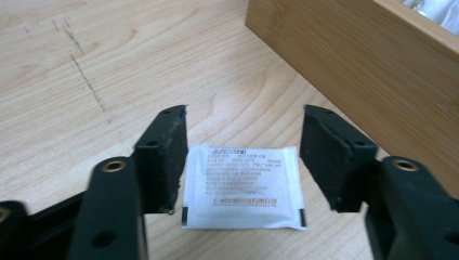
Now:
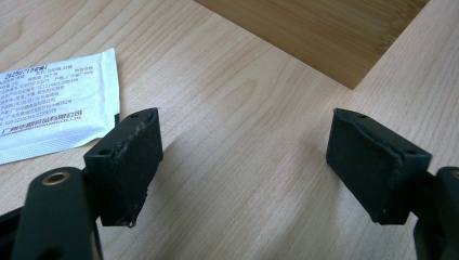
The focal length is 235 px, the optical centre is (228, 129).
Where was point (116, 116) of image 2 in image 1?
[300, 210]
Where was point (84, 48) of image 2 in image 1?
[263, 136]
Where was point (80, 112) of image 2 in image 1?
[275, 200]
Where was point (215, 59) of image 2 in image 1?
hidden
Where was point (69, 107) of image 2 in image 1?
[266, 194]
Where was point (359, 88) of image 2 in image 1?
out of view
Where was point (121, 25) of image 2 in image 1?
[289, 122]
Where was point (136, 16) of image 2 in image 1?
[299, 116]
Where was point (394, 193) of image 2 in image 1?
on the gripper
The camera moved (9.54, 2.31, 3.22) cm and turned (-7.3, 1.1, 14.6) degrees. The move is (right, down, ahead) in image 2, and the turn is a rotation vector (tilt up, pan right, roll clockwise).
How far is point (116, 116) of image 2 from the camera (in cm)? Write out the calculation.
Same point in image 1: (300, 210)
Lens distortion: small
Without the rotation = (300, 210) rotated by (7.3, -1.1, -14.6) degrees = (307, 158)
Shift in x = 307 - 116 = 191 px
Pixels from centre = 307 - 228 = 79 px
Depth = (focal length * move right - pixels from centre * move ahead) / shift = (235 * 9.54 - 79 * 3.22) / 191 = (2241.9 - 254.38) / 191 = 1987.52 / 191 = 10.4 cm
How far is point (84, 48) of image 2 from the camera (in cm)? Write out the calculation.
Same point in image 1: (263, 136)
Lens distortion: small
Without the rotation = (263, 136) rotated by (7.3, -1.1, -14.6) degrees = (255, 98)
Shift in x = 255 - 84 = 171 px
Pixels from centre = 255 - 228 = 27 px
Depth = (focal length * move right - pixels from centre * move ahead) / shift = (235 * 9.54 - 27 * 3.22) / 171 = (2241.9 - 86.94) / 171 = 2154.96 / 171 = 12.6 cm
